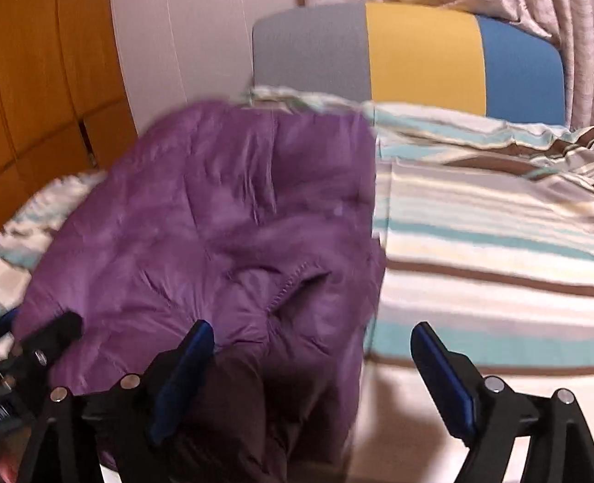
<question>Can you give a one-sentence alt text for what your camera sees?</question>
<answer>A robot gripper reaches toward a puffy, folded purple item on a bed with a striped cover.</answer>
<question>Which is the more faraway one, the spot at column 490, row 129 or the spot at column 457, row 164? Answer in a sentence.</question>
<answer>Of the two, the spot at column 490, row 129 and the spot at column 457, row 164, the farther is the spot at column 490, row 129.</answer>
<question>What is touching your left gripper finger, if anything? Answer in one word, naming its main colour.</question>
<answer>Purple</answer>
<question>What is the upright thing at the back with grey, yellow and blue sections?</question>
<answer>It looks like a padded headboard or cushion at the head of the bed.</answer>
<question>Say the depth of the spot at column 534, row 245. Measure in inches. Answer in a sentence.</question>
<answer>Relative to the camera, the spot at column 534, row 245 sits at a depth of 8.0 inches.</answer>
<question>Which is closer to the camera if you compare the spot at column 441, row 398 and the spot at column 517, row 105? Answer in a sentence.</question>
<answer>Between the spot at column 441, row 398 and the spot at column 517, row 105, the one more in the foreground is the spot at column 441, row 398.</answer>
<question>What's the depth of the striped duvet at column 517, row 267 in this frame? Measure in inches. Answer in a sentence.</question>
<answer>The striped duvet at column 517, row 267 sits 7.4 inches from the camera.</answer>
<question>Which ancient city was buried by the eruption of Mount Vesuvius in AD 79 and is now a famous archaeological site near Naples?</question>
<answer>Pompeii</answer>
